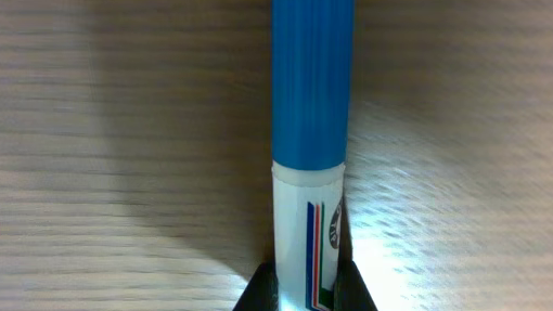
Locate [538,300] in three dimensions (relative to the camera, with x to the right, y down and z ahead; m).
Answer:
(0.079, 0.044, 0.100)

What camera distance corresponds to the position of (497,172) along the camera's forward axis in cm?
8.3

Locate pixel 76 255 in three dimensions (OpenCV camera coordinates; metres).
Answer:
(-0.053, 0.027, 0.096)

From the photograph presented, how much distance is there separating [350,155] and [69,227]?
0.073m

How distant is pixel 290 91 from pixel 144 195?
0.047m

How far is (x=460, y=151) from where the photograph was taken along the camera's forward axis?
0.081 metres

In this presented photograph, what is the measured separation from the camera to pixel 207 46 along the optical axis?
0.241 ft

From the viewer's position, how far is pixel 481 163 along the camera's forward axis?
8.2cm

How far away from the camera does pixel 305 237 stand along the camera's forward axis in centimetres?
7.5

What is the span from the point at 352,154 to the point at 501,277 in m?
0.061

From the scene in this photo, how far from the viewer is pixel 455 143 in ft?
0.264

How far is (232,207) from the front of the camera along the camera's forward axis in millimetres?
89

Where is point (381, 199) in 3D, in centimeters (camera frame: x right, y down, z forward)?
(2.6, 1.1, 8.7)

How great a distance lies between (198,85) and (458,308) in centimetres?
9.7

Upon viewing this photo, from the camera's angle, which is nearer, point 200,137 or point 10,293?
point 200,137

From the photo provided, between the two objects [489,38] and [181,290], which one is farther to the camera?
[181,290]

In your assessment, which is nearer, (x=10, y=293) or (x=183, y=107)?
(x=183, y=107)

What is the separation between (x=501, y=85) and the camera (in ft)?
0.245

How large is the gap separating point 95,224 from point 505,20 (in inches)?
4.18

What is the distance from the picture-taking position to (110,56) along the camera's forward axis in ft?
0.246
